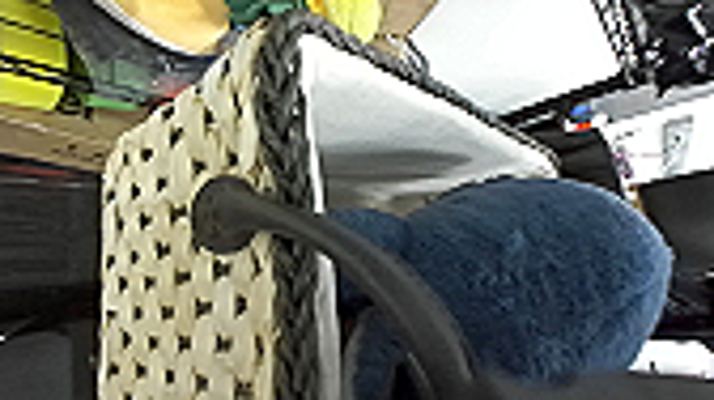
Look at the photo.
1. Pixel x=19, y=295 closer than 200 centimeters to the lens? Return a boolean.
True
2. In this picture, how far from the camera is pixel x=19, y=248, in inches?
32.9 inches
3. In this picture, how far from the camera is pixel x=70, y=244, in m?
0.912 meters
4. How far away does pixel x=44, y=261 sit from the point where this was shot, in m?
0.867 meters
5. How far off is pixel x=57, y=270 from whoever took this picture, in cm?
88.2 centimeters
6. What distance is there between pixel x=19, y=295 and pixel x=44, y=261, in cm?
8.5 centimeters
